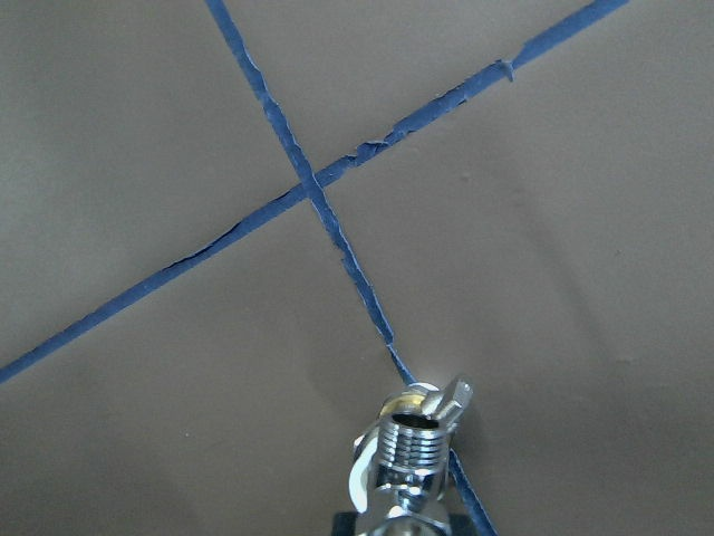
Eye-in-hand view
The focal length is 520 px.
By my estimate, pixel (260, 102) is 32 centimeters from the camera.
By my estimate, pixel (538, 480) is 28 centimeters from the camera.
By my estimate, pixel (676, 262) is 26 centimeters from the camera.
By my estimate, pixel (471, 262) is 29 centimeters from the camera.
By my estimate, pixel (223, 348) is 33 centimeters from the camera.
